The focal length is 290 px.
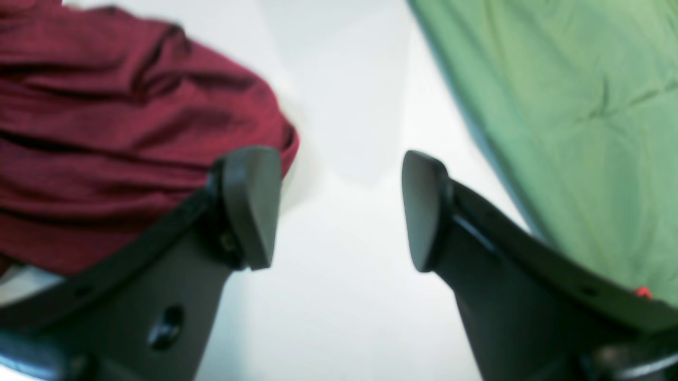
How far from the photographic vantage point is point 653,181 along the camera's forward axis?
0.283 metres

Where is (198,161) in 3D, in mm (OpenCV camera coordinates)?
(-118, -25, 244)

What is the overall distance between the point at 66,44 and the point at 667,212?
58.0 centimetres

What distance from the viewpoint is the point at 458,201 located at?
81mm

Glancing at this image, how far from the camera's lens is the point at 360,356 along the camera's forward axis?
0.675ft

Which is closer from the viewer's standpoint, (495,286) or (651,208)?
(495,286)

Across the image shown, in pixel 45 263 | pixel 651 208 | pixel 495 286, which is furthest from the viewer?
pixel 651 208

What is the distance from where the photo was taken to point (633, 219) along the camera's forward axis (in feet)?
0.874

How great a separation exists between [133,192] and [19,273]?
0.090 m

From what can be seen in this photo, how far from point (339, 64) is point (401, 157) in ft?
0.400

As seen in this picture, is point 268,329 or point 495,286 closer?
point 495,286

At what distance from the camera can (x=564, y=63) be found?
1.073ft

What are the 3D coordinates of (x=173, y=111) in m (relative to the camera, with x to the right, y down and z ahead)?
(-0.145, -0.070, 0.253)

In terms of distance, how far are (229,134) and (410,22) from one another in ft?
0.803

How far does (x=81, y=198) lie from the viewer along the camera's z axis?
22.4 cm

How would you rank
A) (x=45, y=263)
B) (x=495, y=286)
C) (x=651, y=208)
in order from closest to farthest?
(x=495, y=286)
(x=45, y=263)
(x=651, y=208)

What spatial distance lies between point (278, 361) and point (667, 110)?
47.6 centimetres

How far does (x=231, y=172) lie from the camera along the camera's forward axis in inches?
3.18

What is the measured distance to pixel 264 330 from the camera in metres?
0.206

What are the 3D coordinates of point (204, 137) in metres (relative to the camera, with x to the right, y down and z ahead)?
(-0.120, -0.047, 0.257)

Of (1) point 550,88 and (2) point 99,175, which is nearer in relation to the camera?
(2) point 99,175

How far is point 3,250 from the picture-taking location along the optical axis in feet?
0.663

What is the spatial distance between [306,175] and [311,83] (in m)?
0.101
